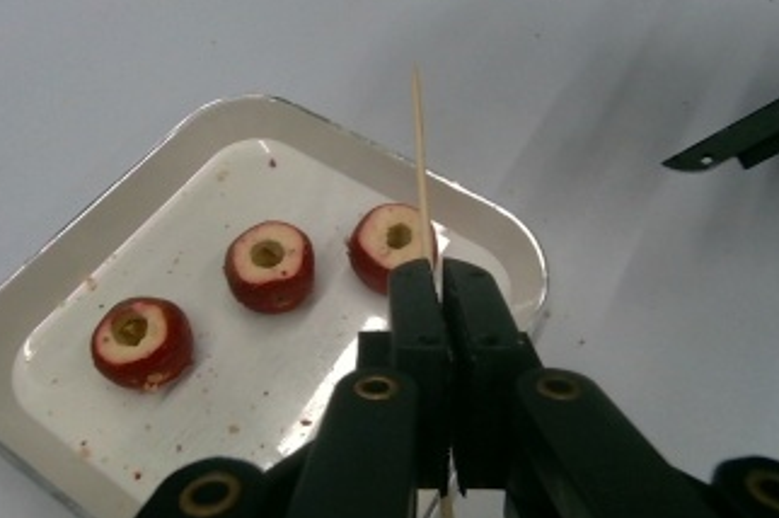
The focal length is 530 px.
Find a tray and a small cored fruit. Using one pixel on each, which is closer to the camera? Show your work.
Tray: pixel (255, 160), depth ~ 21.5 cm
Small cored fruit: pixel (141, 340), depth ~ 15.8 cm
Depths: 15.8 < 21.5
Closer to the camera: small cored fruit
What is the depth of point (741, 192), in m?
0.219
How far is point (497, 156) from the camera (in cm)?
22.5
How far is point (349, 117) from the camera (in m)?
0.233
